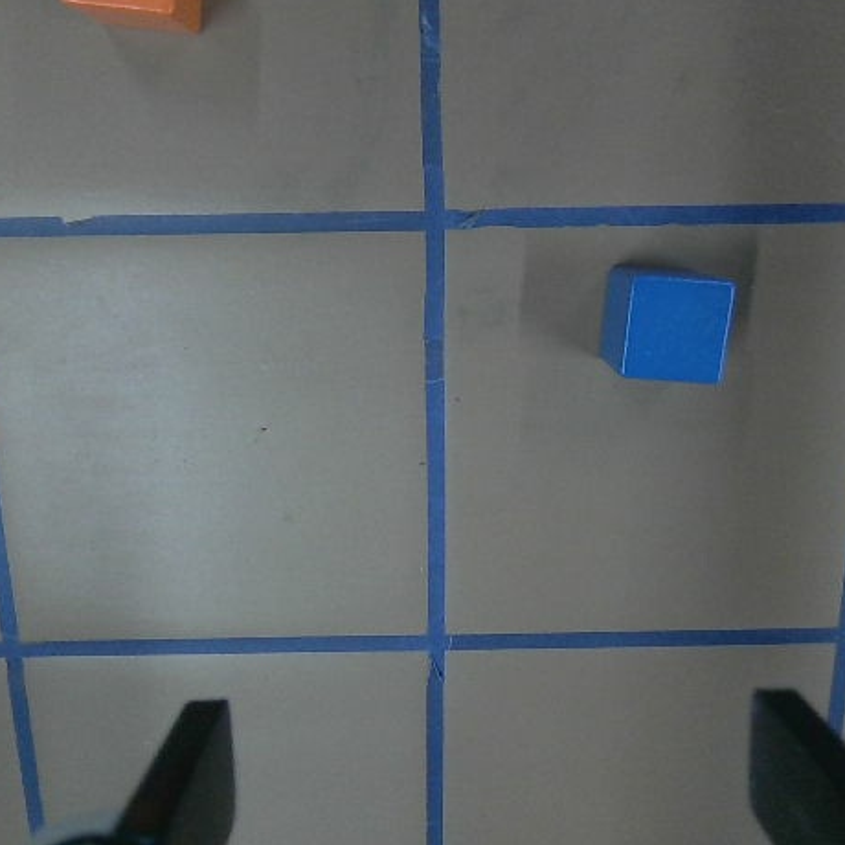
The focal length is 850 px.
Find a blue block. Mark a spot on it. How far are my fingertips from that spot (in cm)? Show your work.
Where the fingertips would meet: pixel (485, 713), depth ≈ 16.0 cm
Blue block: pixel (665, 322), depth ≈ 40.3 cm
Forward = object depth - fingertip depth = 40.3 - 16.0 = 24.3 cm
Right of the fingertips ≈ 10.3 cm
Down from the fingertips ≈ -9.7 cm
Straight-line distance = sqrt(forward^2 + right^2 + down^2) = sqrt(24.3^2 + 10.3^2 + (-9.7)^2) = 28.1 cm
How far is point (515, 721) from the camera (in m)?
0.507
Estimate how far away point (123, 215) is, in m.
0.438
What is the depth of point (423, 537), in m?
0.480
